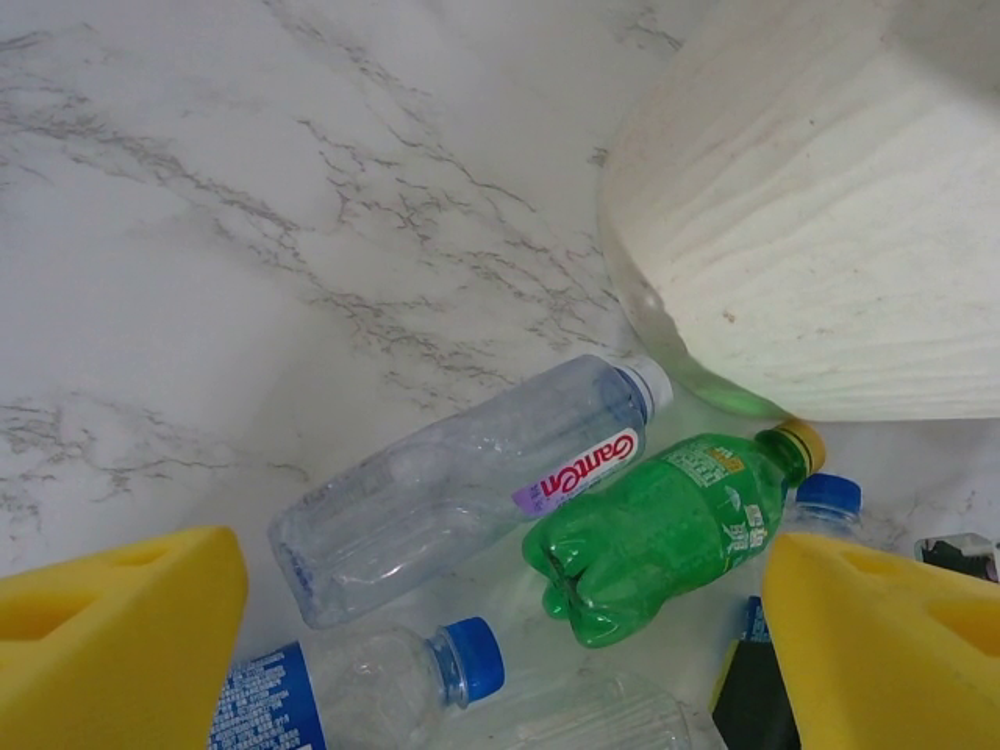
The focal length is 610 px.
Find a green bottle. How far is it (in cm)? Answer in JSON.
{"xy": [636, 542], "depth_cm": 24.8}
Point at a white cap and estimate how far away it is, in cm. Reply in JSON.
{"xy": [641, 371], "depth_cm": 28.3}
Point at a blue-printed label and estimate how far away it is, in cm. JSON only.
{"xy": [266, 711], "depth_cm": 19.7}
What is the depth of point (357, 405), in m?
0.275
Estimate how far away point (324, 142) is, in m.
0.290
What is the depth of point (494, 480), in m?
0.236
